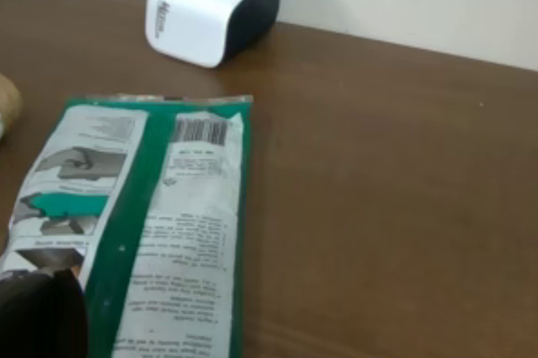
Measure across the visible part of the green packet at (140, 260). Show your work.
True size ≈ 11.8 cm
Edge pixels: (3, 254), (240, 266)
Size in pixels = √((240 - 3)² + (266 - 254)²) = 237 px
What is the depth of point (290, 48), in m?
0.60
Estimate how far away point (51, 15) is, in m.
0.62
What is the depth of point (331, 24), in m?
0.65
